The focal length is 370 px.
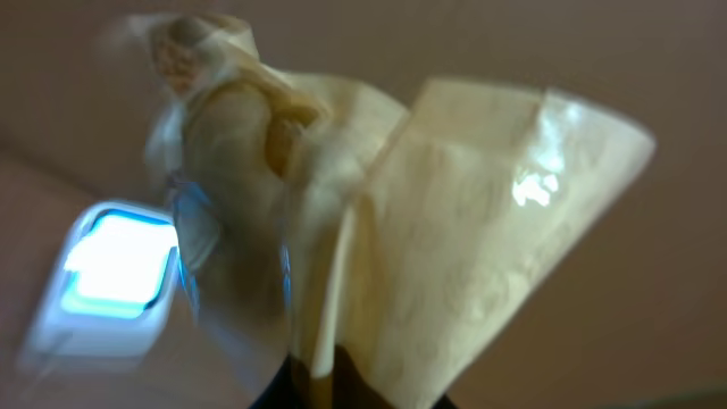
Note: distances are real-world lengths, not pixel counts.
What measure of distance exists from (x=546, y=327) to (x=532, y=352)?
51mm

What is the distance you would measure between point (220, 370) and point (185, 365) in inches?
1.50

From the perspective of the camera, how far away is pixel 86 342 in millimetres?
299

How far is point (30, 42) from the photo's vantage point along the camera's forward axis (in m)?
0.33

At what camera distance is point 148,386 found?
348 mm

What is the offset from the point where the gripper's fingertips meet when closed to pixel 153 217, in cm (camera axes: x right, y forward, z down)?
(-19.7, 25.5, -2.1)

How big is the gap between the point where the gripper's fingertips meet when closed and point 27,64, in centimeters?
41.8

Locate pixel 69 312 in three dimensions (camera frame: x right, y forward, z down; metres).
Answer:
(-0.230, 0.289, 0.087)

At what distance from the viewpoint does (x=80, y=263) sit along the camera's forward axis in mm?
302

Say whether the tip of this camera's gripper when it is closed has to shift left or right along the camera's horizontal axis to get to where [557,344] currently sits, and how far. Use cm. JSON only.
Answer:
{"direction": "right", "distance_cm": 25.4}

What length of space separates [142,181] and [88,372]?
0.619ft

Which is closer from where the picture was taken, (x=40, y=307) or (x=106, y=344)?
(x=106, y=344)

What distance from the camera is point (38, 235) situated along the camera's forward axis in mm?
363

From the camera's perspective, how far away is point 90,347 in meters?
0.30

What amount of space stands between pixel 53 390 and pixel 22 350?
4.3cm

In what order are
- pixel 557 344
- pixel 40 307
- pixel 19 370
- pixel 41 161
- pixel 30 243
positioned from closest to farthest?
1. pixel 19 370
2. pixel 40 307
3. pixel 30 243
4. pixel 41 161
5. pixel 557 344

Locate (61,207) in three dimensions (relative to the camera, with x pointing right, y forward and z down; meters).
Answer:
(-0.320, 0.392, 0.005)

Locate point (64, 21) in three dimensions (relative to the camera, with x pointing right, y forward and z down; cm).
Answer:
(-25.8, 31.8, -15.8)

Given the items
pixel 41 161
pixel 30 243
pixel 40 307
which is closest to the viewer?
pixel 40 307

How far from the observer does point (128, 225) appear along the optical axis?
1.093 ft

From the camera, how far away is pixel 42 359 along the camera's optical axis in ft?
1.02

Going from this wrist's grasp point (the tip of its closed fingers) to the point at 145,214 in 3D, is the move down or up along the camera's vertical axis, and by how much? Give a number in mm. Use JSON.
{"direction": "up", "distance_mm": 24}

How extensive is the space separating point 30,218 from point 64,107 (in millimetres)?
118

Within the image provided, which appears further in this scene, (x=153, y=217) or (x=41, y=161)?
(x=41, y=161)

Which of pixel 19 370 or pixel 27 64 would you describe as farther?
pixel 27 64

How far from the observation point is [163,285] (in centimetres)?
33.7

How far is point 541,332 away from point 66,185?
0.59 m
